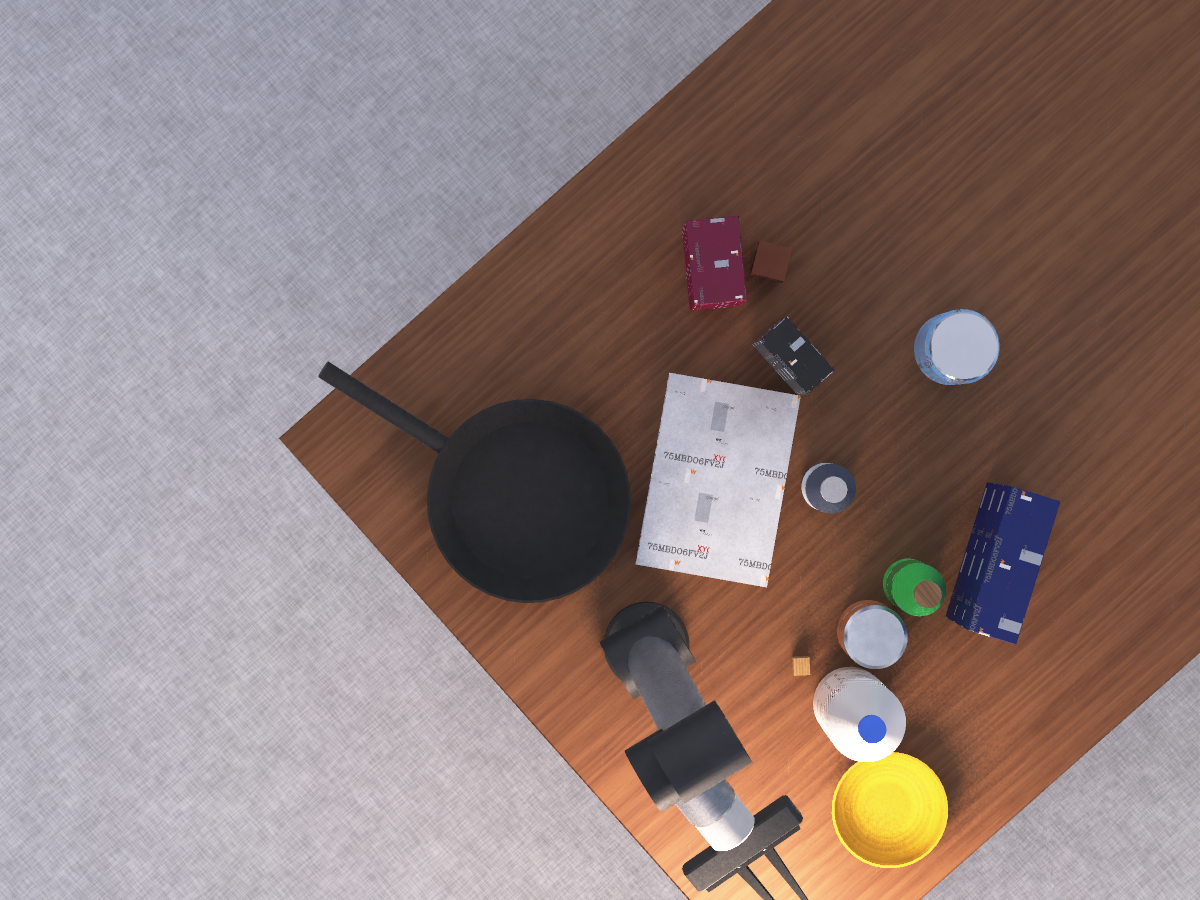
Measured from the camera, the book near <718, 480> is 3.70 meters away.
The camera is separated from the box near <714, 263> by 3.55 meters.
Of the bottle near <914, 587> and the spot at <105, 90>, nearest the camera position is the bottle near <914, 587>.
The distance between the camera and the spot at <879, 646> comes out to 3.62 meters.
In the comparison between the spot at <864, 791> and the spot at <641, 855>, the closer to the camera is the spot at <864, 791>.
The 3D distance between the spot at <133, 119> and the bottle near <914, 587> comes to 1.46 meters.
The distance from the camera to the spot at <133, 119> is 4.38 meters.
